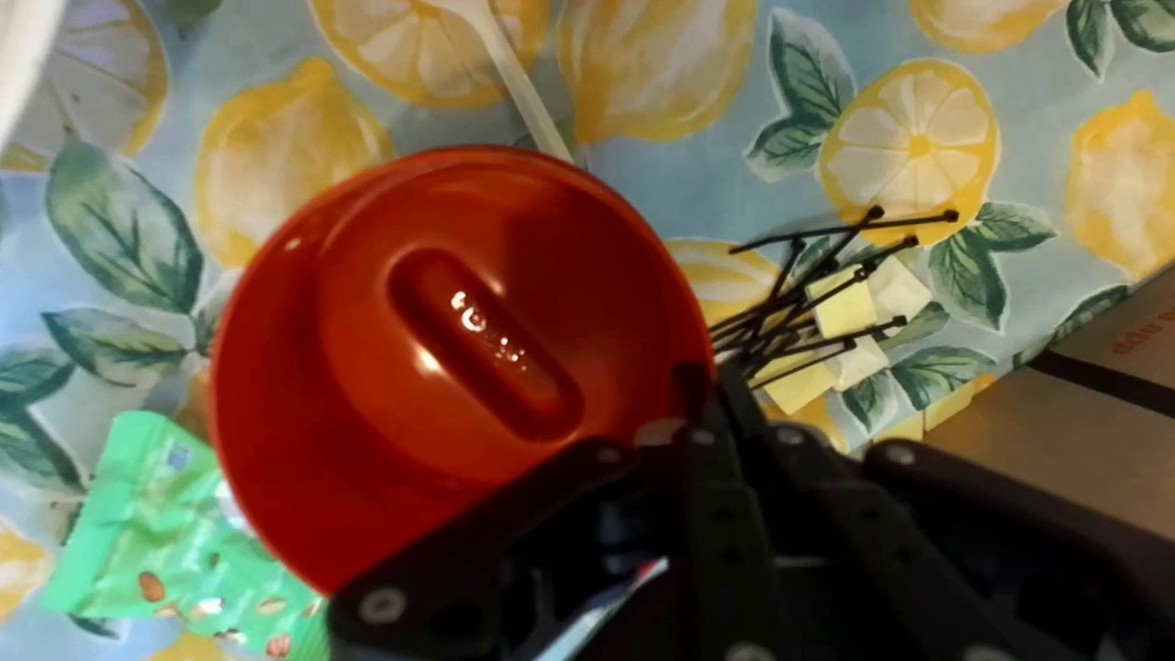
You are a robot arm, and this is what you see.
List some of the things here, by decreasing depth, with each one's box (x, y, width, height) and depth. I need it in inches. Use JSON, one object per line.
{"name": "yellow sticky note", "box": [924, 381, 52, 50], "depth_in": 11.7}
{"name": "yellow sticky note", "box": [866, 256, 67, 80], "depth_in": 10.8}
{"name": "black zip tie", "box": [710, 291, 92, 50], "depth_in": 10.6}
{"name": "yellow sticky note", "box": [806, 267, 72, 71], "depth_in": 10.6}
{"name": "yellow sticky note", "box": [827, 337, 62, 55], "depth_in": 10.6}
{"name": "yellow sticky note", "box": [755, 352, 80, 64], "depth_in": 10.6}
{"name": "cardboard box", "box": [926, 272, 249, 267], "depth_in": 10.3}
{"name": "white plastic spoon", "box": [422, 0, 152, 163], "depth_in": 9.1}
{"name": "green snack packet", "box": [41, 411, 288, 250], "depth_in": 8.8}

